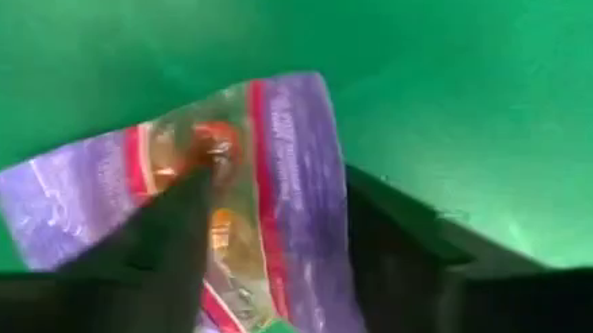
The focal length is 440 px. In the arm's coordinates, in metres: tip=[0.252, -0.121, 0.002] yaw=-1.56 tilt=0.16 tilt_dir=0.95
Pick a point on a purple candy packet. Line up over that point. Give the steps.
Purple candy packet: at (255, 166)
Spot straight below the gripper: (279, 180)
Error right in the picture ≈ -0.005 m
Error up in the picture ≈ 0.008 m
Picture right, in the arm's axes = (cos(yaw), sin(yaw)) = (cos(-1.56), sin(-1.56)) = (0.011, -1.000)
Picture up, in the arm's axes = (-sin(yaw), cos(yaw)) = (1.000, 0.011)
Move = error right · picture right + error up · picture up = -0.005 · (0.011, -1.000) + 0.008 · (1.000, 0.011) = (0.008, 0.005) m
Target = tip + move = (0.252, -0.121) + (0.008, 0.005) = (0.260, -0.116) m
Length of the move = √(0.008² + 0.005²) = 0.009 m
Lined up before the move (within 0.02 m)? 0.009 < 0.02, so yes
